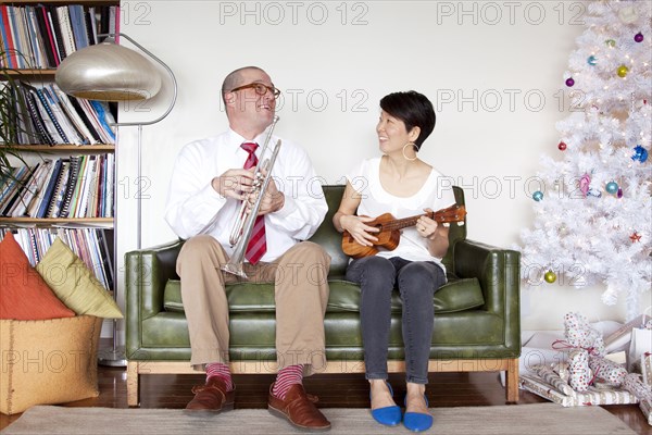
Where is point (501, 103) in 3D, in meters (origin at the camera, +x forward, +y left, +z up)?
(3.56, -0.92, 0.60)

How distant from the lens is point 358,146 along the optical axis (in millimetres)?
3541

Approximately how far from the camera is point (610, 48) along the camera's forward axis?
10.3 ft

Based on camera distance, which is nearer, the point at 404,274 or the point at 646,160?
the point at 404,274

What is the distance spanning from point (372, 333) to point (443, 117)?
1.61m

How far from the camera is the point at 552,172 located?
3.25m

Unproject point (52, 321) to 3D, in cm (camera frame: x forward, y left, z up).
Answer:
(245, 99, -37)

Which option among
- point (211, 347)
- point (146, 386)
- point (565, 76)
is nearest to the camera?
point (211, 347)

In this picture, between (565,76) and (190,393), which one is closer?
(190,393)

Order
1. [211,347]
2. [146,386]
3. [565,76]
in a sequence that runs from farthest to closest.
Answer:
1. [565,76]
2. [146,386]
3. [211,347]

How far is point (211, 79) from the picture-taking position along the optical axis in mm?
3500

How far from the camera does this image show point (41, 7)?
138 inches

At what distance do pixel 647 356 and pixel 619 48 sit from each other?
144 cm

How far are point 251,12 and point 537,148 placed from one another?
5.44 ft

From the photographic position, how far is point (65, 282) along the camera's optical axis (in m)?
2.62

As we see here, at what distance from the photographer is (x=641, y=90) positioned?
10.2 feet

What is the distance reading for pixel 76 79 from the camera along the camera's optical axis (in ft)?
9.46

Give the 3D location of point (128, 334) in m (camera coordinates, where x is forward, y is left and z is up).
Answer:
(2.46, 0.71, -0.42)

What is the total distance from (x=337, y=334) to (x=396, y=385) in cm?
45

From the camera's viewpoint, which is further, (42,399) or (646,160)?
(646,160)

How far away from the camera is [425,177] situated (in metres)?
2.74

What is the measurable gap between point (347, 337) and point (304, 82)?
1562 mm

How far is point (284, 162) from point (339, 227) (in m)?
0.39
